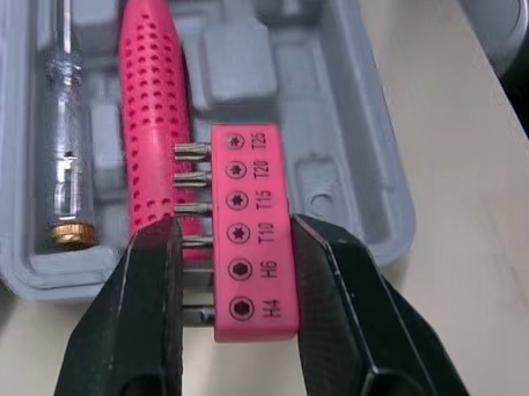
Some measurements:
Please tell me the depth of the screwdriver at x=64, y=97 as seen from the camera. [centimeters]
about 15.3 centimeters
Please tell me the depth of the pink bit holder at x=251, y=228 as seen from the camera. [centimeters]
about 9.4 centimeters
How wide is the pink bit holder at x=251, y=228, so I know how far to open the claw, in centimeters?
about 1.6 centimeters
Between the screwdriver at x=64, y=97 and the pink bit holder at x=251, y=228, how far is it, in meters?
about 0.094 meters
